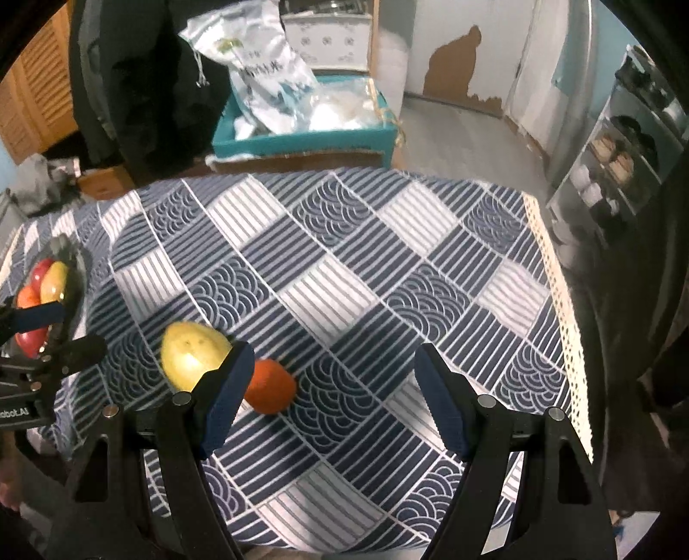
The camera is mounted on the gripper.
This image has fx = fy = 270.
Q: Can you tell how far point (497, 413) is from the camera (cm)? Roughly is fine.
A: 7 centimeters
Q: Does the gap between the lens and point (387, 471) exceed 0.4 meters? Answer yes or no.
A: no
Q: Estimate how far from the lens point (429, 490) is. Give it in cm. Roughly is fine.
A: 16 centimeters
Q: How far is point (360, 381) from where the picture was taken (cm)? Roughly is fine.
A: 22 centimeters
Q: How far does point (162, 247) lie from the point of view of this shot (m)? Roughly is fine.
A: 0.28 meters
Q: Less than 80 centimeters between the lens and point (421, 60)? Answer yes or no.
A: no
